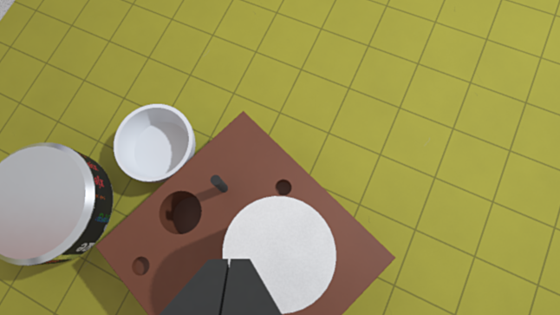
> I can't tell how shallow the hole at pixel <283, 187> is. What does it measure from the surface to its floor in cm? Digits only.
1.0
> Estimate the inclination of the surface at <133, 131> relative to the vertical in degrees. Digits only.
15
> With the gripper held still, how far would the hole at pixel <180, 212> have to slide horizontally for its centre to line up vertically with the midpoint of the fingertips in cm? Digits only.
5.4
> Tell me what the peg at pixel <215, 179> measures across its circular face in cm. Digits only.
0.6
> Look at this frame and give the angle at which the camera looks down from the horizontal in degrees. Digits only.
75
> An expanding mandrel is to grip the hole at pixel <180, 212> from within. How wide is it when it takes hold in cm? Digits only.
2.8
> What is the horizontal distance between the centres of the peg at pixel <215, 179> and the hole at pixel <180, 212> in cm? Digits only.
3.2
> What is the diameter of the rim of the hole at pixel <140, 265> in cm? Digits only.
1.1
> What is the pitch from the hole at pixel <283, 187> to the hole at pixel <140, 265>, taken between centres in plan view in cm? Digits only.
10.3
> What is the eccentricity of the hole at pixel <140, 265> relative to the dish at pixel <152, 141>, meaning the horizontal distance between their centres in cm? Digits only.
8.6
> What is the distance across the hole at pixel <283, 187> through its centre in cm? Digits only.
1.1
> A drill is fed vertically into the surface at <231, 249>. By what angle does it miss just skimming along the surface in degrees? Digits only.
90
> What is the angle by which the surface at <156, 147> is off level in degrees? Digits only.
0
